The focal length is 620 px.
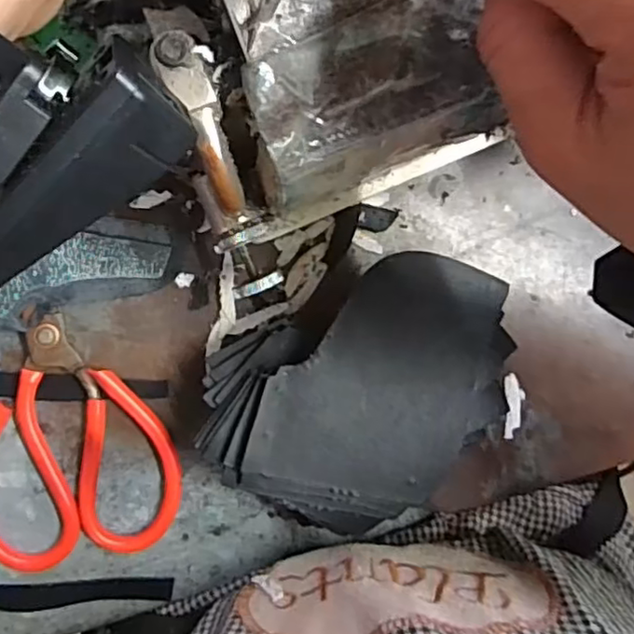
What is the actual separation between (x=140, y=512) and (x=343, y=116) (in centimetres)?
23.2

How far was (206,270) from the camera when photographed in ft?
1.03

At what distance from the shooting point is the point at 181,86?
183 mm

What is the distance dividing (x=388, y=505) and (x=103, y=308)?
0.551ft

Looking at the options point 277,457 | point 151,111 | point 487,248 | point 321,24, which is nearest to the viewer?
point 151,111

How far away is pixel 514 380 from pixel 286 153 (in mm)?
211

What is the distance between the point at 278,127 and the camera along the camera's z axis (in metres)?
0.19

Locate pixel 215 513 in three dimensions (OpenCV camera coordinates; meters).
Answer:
(-0.055, 0.104, 0.330)

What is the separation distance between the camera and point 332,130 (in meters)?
0.20

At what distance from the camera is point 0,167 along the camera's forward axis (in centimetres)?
13.3

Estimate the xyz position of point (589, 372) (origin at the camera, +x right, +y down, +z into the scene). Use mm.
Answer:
(143, 29, 360)

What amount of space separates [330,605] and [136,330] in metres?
0.16

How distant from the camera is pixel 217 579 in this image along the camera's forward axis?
0.33 m

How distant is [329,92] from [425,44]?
1.25 inches

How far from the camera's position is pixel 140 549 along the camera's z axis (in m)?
0.32

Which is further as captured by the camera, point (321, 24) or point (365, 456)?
point (365, 456)

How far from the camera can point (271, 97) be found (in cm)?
18.3

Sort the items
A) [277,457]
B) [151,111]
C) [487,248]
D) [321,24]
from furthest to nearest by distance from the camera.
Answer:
[487,248] → [277,457] → [321,24] → [151,111]

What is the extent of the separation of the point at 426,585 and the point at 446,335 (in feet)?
0.34

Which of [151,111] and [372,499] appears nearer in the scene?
[151,111]

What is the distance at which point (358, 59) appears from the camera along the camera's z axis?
0.19m

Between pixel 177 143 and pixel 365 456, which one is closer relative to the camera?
pixel 177 143

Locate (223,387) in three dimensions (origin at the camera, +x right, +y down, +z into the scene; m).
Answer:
(-0.045, 0.033, 0.287)
